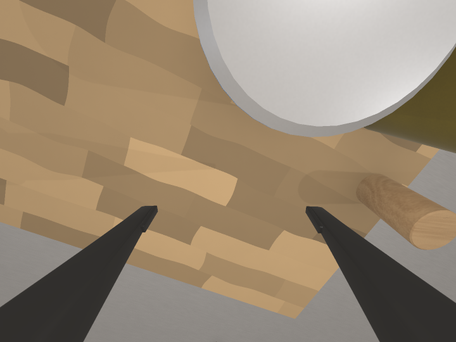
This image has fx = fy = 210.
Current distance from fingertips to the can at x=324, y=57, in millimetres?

90 mm.

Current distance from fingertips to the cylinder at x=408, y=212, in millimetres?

119 mm.

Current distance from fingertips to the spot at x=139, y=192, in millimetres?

108 mm.

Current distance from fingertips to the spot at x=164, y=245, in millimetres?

125 mm.

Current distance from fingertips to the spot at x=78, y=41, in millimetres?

161 mm.

